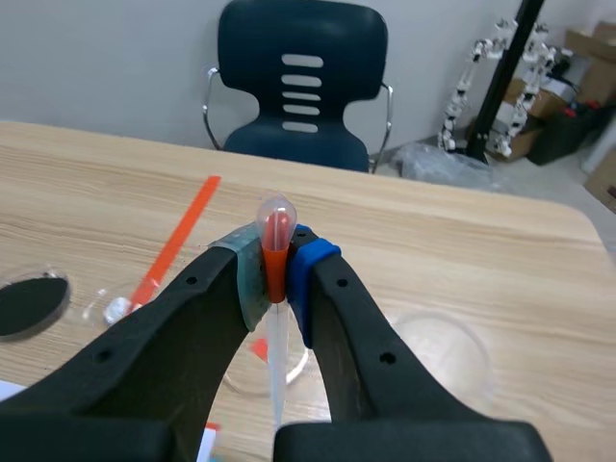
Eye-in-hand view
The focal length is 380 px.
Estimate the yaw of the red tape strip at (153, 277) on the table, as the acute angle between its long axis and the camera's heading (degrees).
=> 9°.
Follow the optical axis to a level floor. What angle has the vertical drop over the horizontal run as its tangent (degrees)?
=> 46°.
